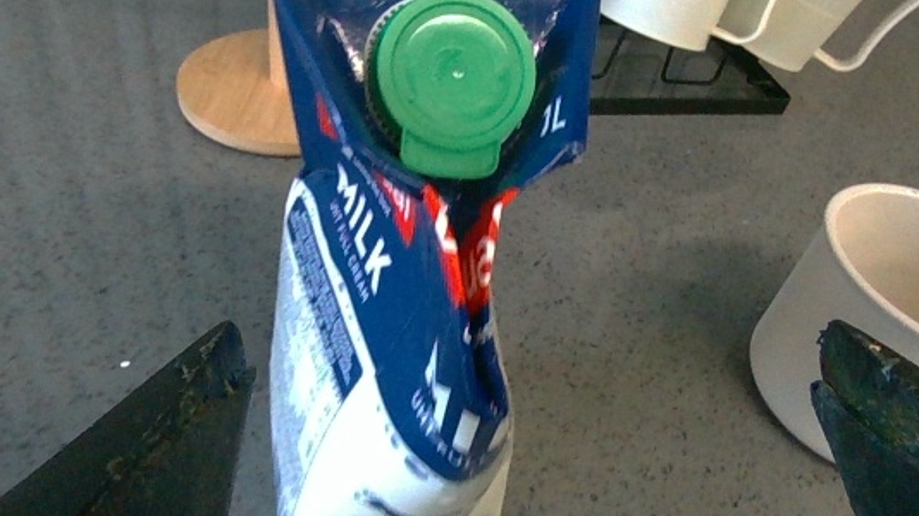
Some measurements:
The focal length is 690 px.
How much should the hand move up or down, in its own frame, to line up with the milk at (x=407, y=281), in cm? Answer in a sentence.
In gripper coordinates, the vertical correction needed to align with the milk at (x=407, y=281) is 2.0 cm down.
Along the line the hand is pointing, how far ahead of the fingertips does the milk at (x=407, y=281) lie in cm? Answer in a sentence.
In the pointing direction, the distance still to close between the jaws and the milk at (x=407, y=281) is 3.8 cm.
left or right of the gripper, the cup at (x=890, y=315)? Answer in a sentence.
To bring the tool in line with the cup at (x=890, y=315), nudge it right.
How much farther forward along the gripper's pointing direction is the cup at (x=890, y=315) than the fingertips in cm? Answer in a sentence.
Along the gripper's pointing direction, the cup at (x=890, y=315) lies ahead of the fingertips by 9.8 cm.
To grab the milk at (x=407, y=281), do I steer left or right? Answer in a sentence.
To grasp the milk at (x=407, y=281), the jaws have to slide left.
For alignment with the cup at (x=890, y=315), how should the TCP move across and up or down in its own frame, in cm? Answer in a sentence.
The in-plane displacement from the gripper axis to the cup at (x=890, y=315) amounts to 13.5 cm right and 8.2 cm down.
